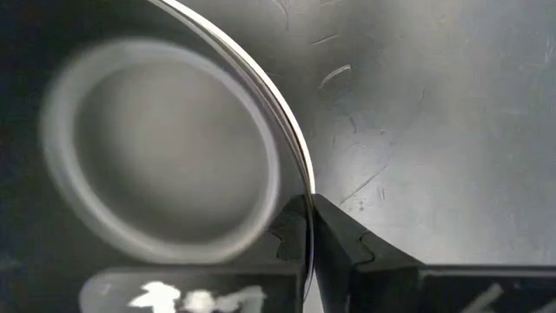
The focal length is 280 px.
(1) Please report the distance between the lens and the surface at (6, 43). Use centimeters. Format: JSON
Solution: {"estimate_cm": 11.6}
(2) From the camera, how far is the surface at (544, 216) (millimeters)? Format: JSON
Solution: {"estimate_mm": 162}
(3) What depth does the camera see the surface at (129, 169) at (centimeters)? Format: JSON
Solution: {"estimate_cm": 15.9}
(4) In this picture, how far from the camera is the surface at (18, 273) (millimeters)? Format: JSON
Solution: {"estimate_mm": 131}
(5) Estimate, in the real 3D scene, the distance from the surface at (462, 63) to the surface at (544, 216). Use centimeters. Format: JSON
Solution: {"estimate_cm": 10.7}
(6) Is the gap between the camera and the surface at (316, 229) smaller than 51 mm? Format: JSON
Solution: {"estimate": false}
